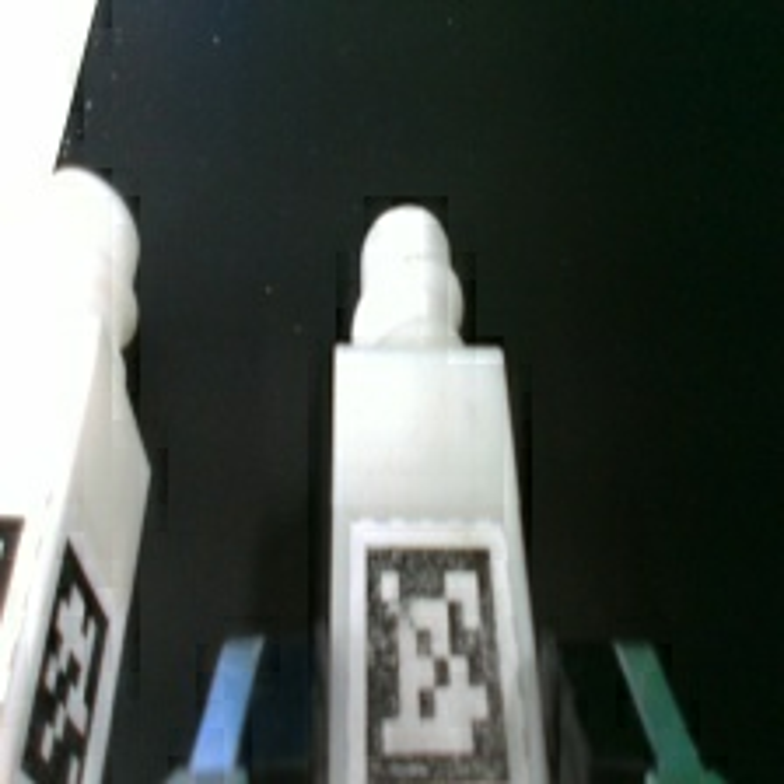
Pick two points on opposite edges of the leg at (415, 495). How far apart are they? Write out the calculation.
Physical size ≈ 2.7 cm
Endpoints: (330, 495), (516, 495)
Size in pixels = 516 - 330 = 186 px
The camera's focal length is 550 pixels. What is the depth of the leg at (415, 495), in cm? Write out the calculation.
Depth = focal length * physical size / size in pixels = 550 * 2.7 / 186 = 8.0 cm
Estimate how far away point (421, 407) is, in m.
0.082
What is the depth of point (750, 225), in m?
0.156
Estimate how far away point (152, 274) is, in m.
0.134
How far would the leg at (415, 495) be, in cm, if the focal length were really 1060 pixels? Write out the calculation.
Depth = focal length * physical size / size in pixels = 1060 * 2.7 / 186 = 15.4 cm
